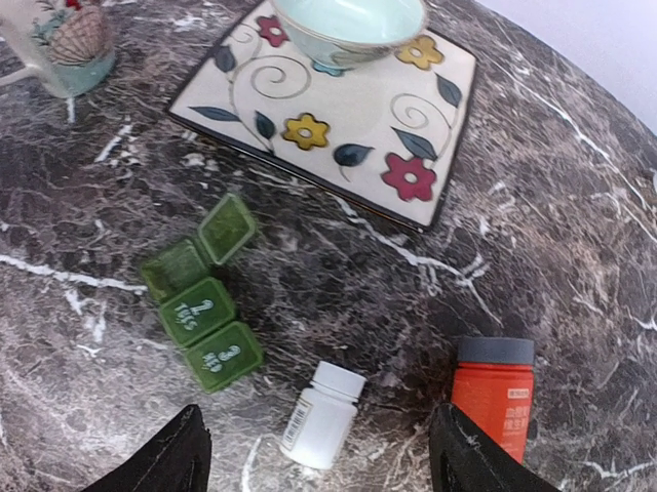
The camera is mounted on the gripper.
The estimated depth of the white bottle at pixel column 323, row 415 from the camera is 174 millimetres.
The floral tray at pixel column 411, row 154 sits 249 millimetres from the camera.
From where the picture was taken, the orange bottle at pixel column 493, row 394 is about 173 millimetres away.
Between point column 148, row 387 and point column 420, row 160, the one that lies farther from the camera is point column 420, row 160.
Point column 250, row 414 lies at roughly 197 millimetres from the camera.
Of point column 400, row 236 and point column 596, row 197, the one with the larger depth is point column 596, row 197.
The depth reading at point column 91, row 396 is 183 millimetres.
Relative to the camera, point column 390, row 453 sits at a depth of 201 millimetres.
